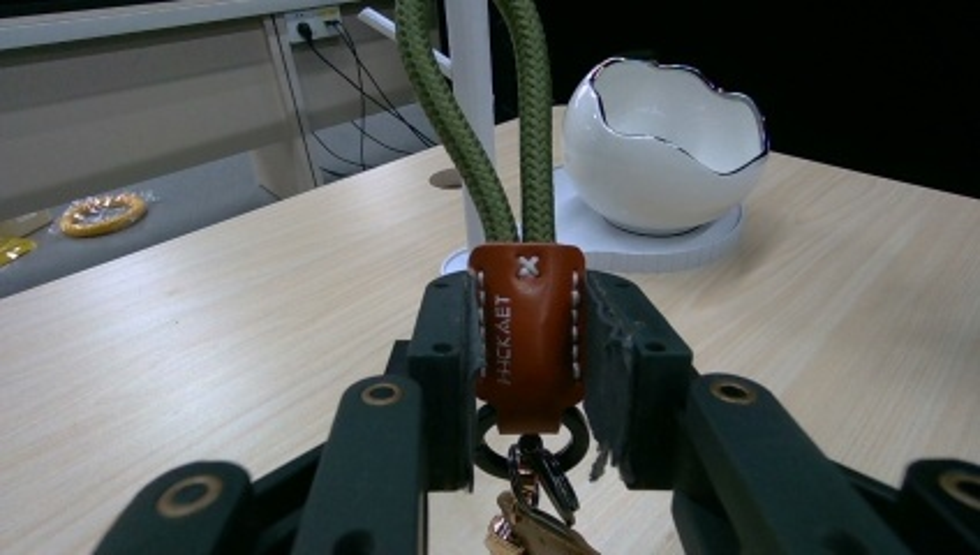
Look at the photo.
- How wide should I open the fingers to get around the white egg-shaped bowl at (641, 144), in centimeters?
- About 12.4 centimeters, judging by the image.
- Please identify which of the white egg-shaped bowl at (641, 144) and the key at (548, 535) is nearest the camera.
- The key is nearer the lens.
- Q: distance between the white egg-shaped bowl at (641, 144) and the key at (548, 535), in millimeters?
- ~247 millimeters
